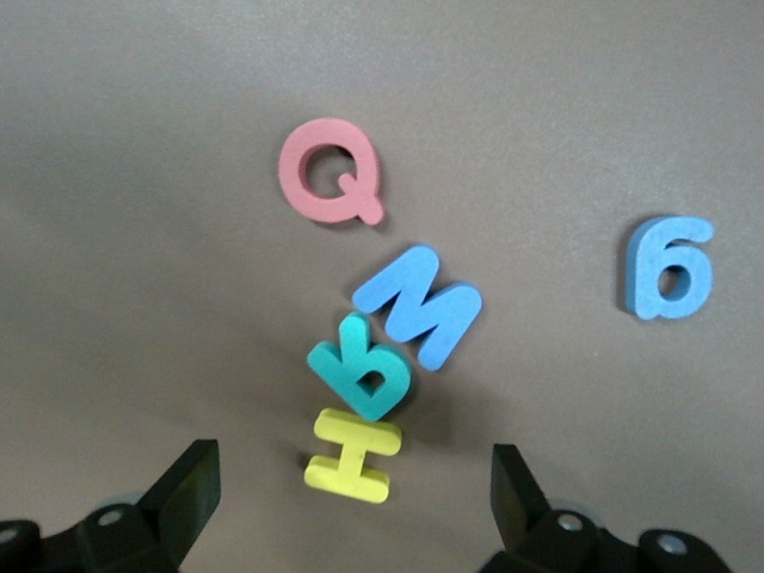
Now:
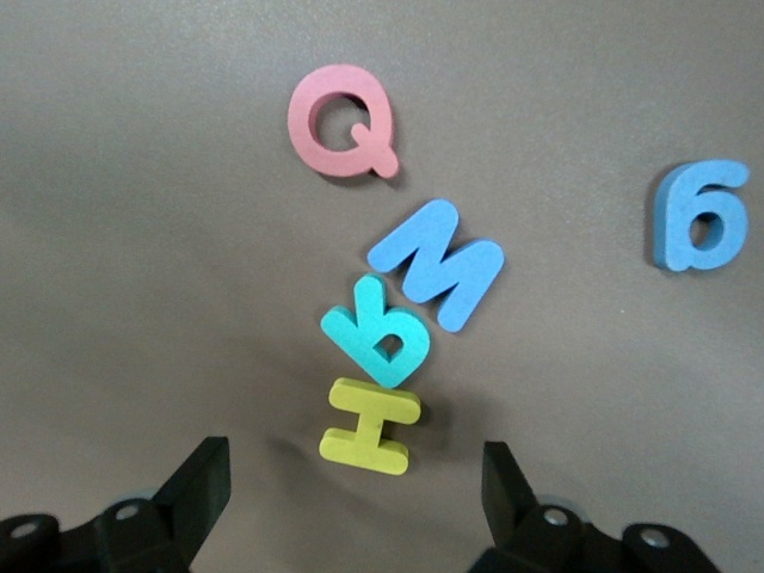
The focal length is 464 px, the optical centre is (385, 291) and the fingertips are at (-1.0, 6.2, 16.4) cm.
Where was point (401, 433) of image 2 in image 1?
[383, 462]
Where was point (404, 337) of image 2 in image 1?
[385, 373]
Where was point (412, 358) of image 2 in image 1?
[393, 394]
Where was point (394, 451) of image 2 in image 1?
[376, 480]
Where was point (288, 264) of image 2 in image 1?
[278, 300]
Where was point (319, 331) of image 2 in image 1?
[306, 364]
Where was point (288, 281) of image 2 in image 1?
[277, 316]
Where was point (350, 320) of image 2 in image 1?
[335, 356]
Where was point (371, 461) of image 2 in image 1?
[354, 489]
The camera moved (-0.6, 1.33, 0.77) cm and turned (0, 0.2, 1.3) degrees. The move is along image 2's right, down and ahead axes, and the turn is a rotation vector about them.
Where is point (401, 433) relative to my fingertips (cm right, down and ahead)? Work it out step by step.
In image 1: (383, 462)
Lens distortion: small
Corrected for the turn = (383, 462) rotated by (0, -0.2, -1.3) degrees = (385, 462)
Shift in y = 462 - 433 = 29 px
Pixels from centre = 462 - 291 = 171 px
Depth = (focal length · move down - pixels from centre · move ahead) / shift = (464 · 1.33 - 171 · 0.77) / 29 = (617.12 - 131.67) / 29 = 485.45 / 29 = 16.7 cm
Right of the camera = (x - centre x) · depth / focal length = (401 - 385) · 16.7 / 464 = 0.6 cm
Down from the camera = (y - centre y) · depth / focal length = (433 - 291) · 16.7 / 464 = 5.1 cm
From the fingertips = (right, down, depth) - fingertips = (0.6, 5.1, 16.7) - (-1.0, 6.2, 16.4) = (1.6, -1.1, 0.3) cm
Is that point where the fingertips would close? maybe
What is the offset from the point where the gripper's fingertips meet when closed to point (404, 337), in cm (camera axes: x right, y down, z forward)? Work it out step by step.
In image 1: (385, 373)
Lens distortion: small
Corrected for the turn = (385, 373) rotated by (0, -0.2, -1.3) degrees = (385, 373)
Shift in y = 373 - 337 = 36 px
Pixels from centre = 373 - 291 = 82 px
Depth = (focal length · move down - pixels from centre · move ahead) / shift = (464 · 1.33 - 82 · 0.77) / 36 = (617.12 - 63.14) / 36 = 553.98 / 36 = 15.4 cm
Right of the camera = (x - centre x) · depth / focal length = (404 - 385) · 15.4 / 464 = 0.6 cm
Down from the camera = (y - centre y) · depth / focal length = (337 - 291) · 15.4 / 464 = 1.5 cm
From the fingertips = (right, down, depth) - fingertips = (0.6, 1.5, 15.4) - (-1.0, 6.2, 16.4) = (1.6, -4.7, -1.0) cm
Is that point where the fingertips would close? no
